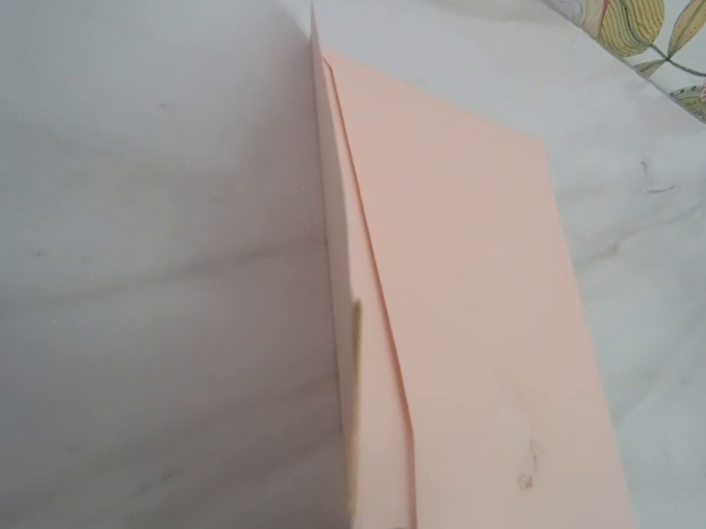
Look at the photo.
1. Estimate the distance from the camera to pixel column 440, row 206. Give it in centimetres.
15.8 cm.
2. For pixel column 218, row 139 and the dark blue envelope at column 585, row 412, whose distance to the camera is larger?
Not found.
3. Where in the image can you see the pink envelope?
column 489, row 336
4. How far is pixel column 538, row 430 from pixel column 568, row 265 (centimetres)?
6.6 cm.
